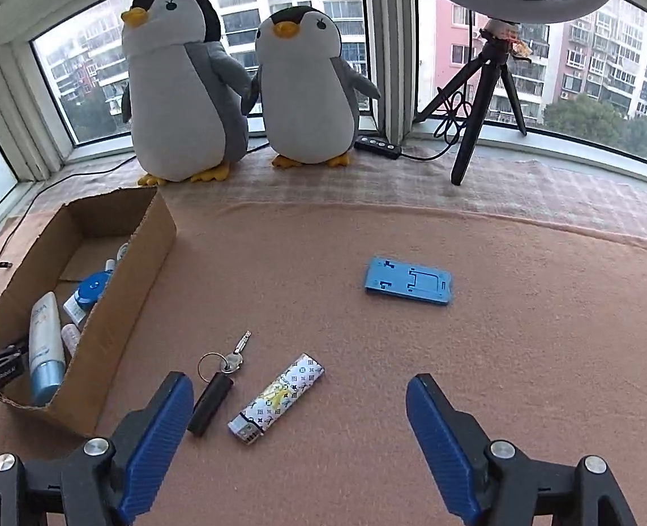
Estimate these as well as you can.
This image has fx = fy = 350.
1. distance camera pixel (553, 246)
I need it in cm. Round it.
33 centimeters
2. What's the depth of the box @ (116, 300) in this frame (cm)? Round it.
26 centimeters
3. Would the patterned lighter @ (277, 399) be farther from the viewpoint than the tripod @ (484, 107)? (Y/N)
N
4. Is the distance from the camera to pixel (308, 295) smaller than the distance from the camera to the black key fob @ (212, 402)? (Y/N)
N
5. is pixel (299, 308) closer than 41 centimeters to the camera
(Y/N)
Y
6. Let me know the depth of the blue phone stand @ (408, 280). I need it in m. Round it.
0.31 meters
